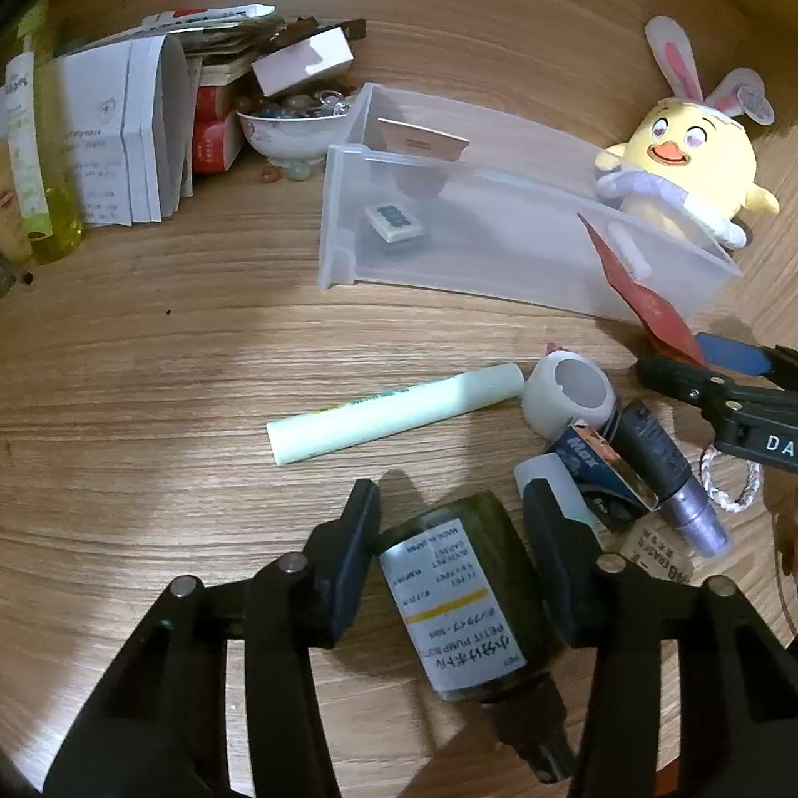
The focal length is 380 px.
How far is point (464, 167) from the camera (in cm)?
14.1
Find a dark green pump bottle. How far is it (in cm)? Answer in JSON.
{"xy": [466, 589], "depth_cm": 9.0}
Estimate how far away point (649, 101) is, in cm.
31.4
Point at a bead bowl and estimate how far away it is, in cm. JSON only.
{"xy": [291, 126], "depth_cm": 20.8}
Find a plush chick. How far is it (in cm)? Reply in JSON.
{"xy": [685, 158], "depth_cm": 26.9}
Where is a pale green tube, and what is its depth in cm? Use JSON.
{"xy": [391, 408], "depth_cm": 14.1}
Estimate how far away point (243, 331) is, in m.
0.158
